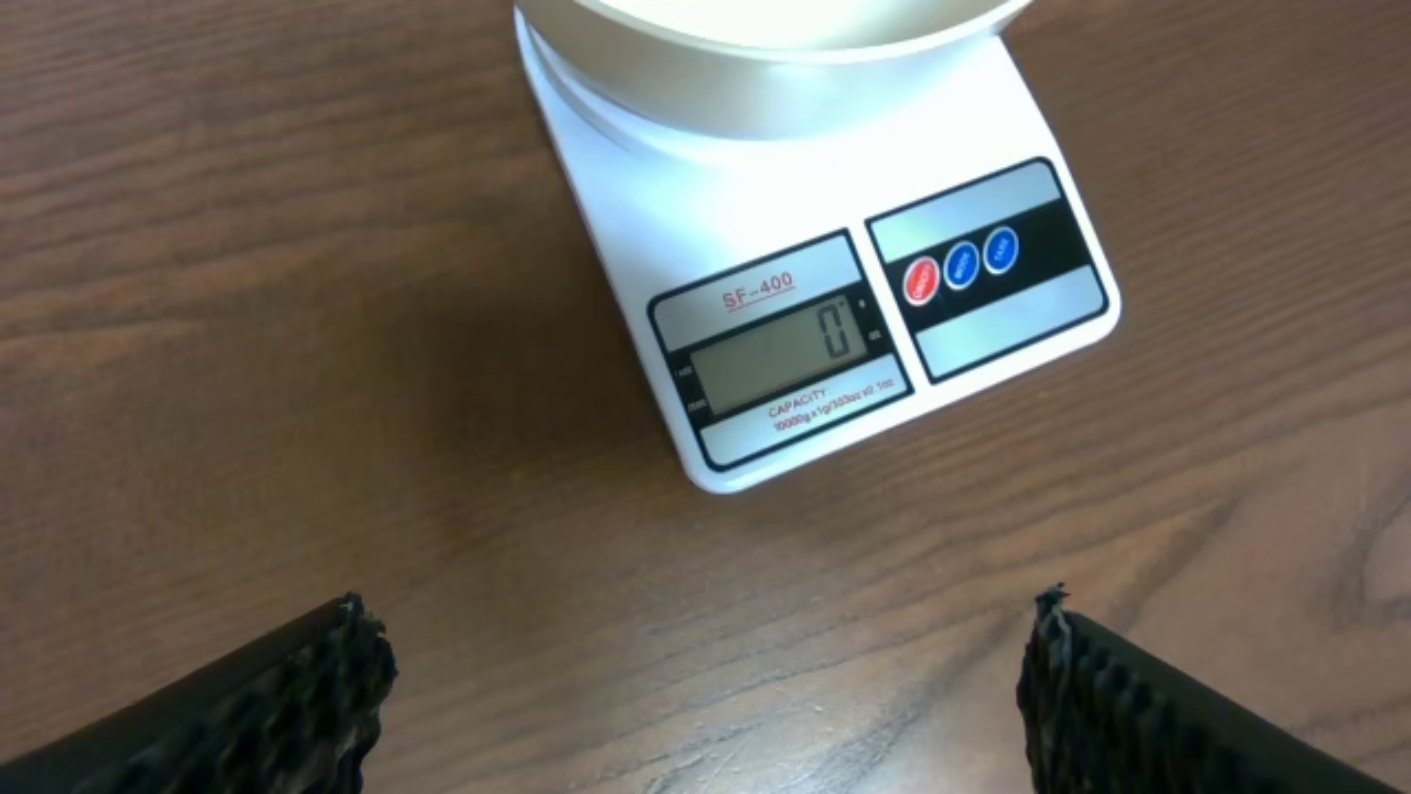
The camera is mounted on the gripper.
how wide would u say the display is
In cm, please.
Answer:
2.0 cm
Guess the length of the display. In cm, please.
Answer:
5.1 cm
